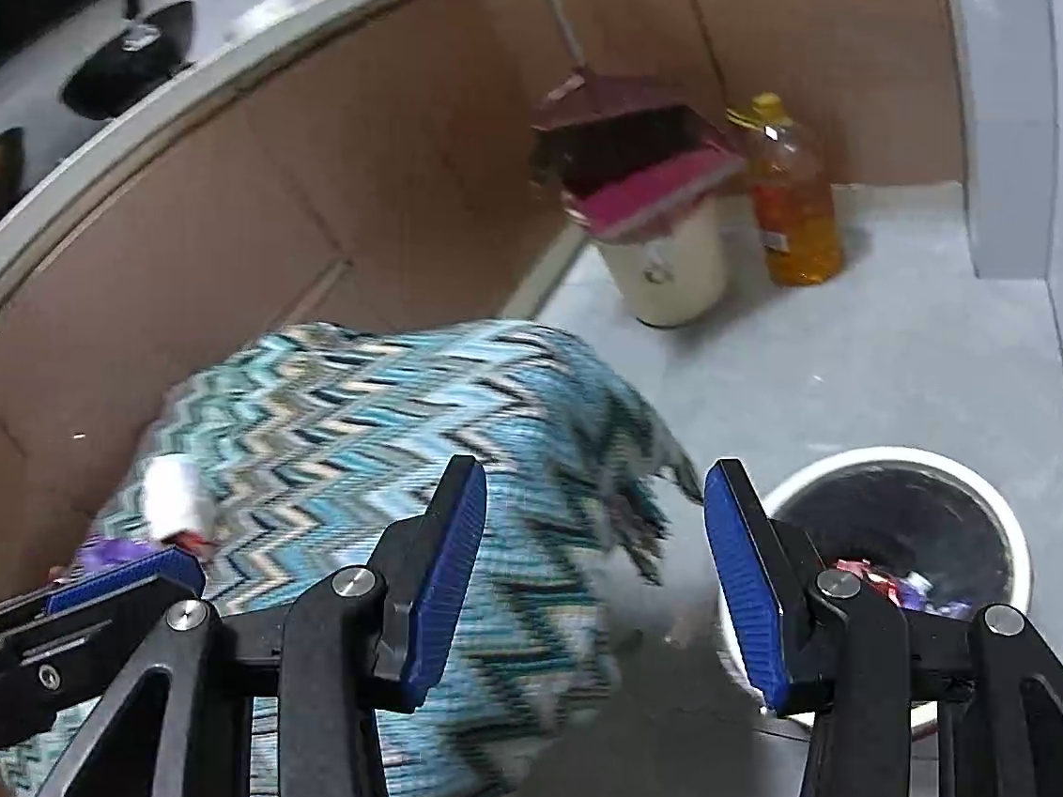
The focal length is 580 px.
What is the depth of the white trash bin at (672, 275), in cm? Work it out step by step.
Actual size ≈ 20.4 cm
Edge pixels: (620, 290), (723, 248)
Size in pixels = √((723 - 620)² + (290 - 248)²) = 111 px
Depth = focal length × actual size / size in pixels = 580 × 20.4 / 111 = 106.6 cm
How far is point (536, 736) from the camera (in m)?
0.25
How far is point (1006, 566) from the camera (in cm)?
33.4
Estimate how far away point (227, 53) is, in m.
0.65
